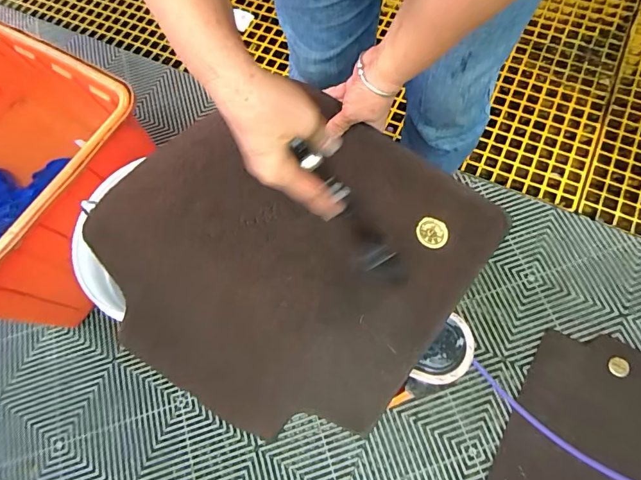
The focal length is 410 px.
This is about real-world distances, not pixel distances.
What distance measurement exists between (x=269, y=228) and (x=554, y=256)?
0.764 metres

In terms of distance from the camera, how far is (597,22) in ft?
3.999

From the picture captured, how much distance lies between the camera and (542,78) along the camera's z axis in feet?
3.847

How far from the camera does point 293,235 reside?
0.518m

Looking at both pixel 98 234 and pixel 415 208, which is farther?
pixel 98 234

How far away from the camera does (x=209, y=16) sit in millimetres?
264

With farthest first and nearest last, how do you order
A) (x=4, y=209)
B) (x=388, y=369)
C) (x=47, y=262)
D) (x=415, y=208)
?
(x=4, y=209) → (x=47, y=262) → (x=388, y=369) → (x=415, y=208)

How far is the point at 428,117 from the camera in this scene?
637 millimetres

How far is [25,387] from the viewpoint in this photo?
0.966 metres

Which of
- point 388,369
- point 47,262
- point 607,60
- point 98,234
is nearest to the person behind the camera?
point 388,369

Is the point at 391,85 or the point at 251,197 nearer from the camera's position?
the point at 391,85

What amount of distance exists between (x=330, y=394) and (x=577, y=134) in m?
1.006

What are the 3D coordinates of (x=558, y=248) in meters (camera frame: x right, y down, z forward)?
(0.571, 0.019, 0.976)

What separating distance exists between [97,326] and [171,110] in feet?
2.168

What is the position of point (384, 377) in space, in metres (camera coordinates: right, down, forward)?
(0.082, 0.175, 0.524)

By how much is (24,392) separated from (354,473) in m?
0.772

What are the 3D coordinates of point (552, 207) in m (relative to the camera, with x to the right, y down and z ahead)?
(0.578, -0.081, 1.009)

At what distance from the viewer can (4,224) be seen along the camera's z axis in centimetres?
106.5

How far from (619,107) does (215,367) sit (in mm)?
1251

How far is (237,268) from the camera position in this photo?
0.544 meters

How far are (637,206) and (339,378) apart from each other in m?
0.936

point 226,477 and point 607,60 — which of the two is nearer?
point 226,477

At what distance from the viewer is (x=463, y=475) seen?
2.715 ft
